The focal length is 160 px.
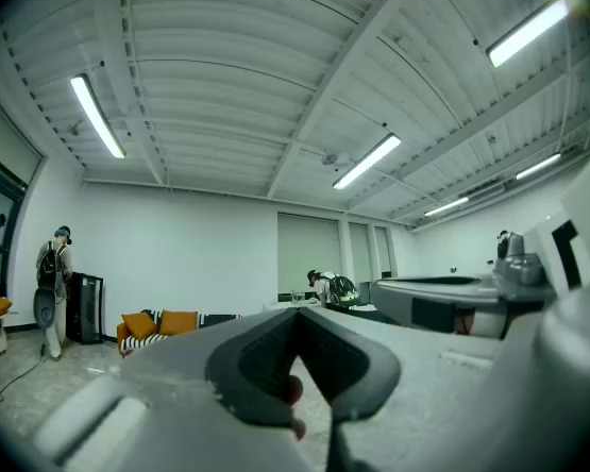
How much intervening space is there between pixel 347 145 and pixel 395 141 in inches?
26.27

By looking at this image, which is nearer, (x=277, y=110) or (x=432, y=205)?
(x=277, y=110)

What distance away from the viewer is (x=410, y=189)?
2.75 meters

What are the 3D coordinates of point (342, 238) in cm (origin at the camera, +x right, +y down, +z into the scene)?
(104.6, 6.4, 343.6)

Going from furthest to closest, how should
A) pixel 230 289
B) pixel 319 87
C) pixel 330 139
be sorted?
pixel 230 289, pixel 330 139, pixel 319 87

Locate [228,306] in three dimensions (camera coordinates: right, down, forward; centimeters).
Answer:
(-102.5, 110.3, 228.4)

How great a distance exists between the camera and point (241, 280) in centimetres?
246.0

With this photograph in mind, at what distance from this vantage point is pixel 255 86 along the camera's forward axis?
108.7cm

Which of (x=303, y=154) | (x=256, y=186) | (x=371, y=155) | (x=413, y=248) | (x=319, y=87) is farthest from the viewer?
(x=413, y=248)

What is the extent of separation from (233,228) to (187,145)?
1440 mm

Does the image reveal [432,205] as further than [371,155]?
Yes

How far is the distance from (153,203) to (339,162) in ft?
9.67

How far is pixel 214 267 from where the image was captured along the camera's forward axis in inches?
92.25

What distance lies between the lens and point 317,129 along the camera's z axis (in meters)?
1.60

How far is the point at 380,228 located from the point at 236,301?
12.845 ft

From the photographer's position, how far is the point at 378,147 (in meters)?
1.43

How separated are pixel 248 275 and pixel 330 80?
2661mm

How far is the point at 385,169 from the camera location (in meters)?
2.25

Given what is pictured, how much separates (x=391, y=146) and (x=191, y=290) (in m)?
3.21

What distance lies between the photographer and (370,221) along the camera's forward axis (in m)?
3.86

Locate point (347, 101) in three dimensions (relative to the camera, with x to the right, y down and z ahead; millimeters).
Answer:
(518, -1312, 1234)

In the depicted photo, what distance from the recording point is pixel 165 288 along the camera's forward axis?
1.98 meters

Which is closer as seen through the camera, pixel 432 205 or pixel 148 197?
pixel 148 197
